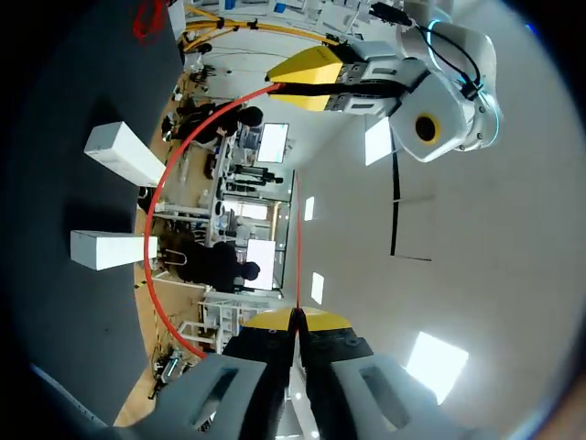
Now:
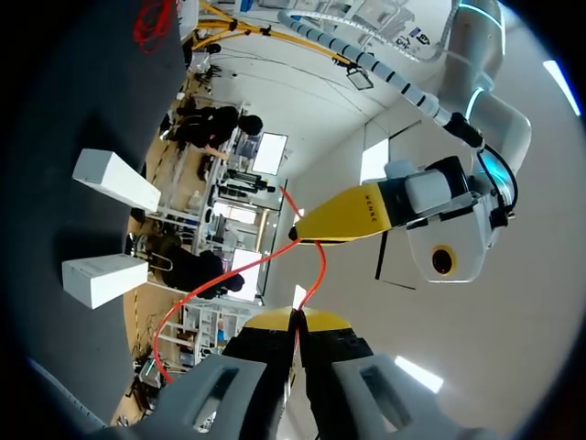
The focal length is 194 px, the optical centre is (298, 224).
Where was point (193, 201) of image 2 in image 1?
[203, 200]
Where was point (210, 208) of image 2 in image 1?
[219, 201]
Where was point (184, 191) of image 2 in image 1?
[193, 190]
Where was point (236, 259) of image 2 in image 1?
[250, 249]
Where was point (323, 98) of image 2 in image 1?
hidden
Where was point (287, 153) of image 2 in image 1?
[290, 143]
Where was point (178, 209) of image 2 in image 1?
[188, 206]
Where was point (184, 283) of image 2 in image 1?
[199, 277]
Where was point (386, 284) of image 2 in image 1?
[402, 259]
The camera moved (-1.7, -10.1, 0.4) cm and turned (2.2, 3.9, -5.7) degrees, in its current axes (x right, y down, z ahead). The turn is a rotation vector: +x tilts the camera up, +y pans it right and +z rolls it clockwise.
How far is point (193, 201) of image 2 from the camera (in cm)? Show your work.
In image 1: (203, 200)
Lens distortion: too large to triangulate
Depth ≈ 350.7 cm
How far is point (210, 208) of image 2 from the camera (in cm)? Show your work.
In image 1: (219, 201)
Lens distortion: too large to triangulate
Depth ≈ 188.8 cm
